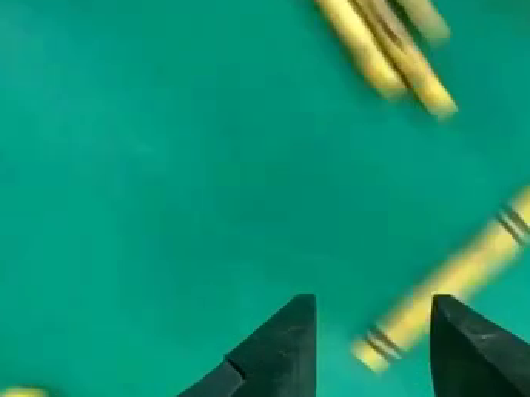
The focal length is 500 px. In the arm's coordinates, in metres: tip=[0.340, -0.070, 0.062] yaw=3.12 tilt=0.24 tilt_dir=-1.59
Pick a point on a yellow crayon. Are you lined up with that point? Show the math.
Yellow crayon: pixel (526, 219)
Going straight down, the gripper lands at: (366, 267)
Error right in the image ≈ 0.057 m
Error up in the image ≈ 0.017 m
Image right, in the arm's axes = (cos(yaw), sin(yaw)) = (cos(3.12), sin(3.12)) = (-1.000, 0.022)
Image up, in the arm's axes = (-sin(yaw), cos(yaw)) = (-0.022, -1.000)
Move = error right · image right + error up · image up = 0.057 · (-1.000, 0.022) + 0.017 · (-0.022, -1.000) = (-0.057, -0.016) m
Goal = tip + move = (0.340, -0.070) + (-0.057, -0.016) = (0.283, -0.086) m
Distance to move = √((-0.057)² + (-0.016)²) = 0.059 m
Lined up (within 0.02 m)? 0.059 ≥ 0.02, so no
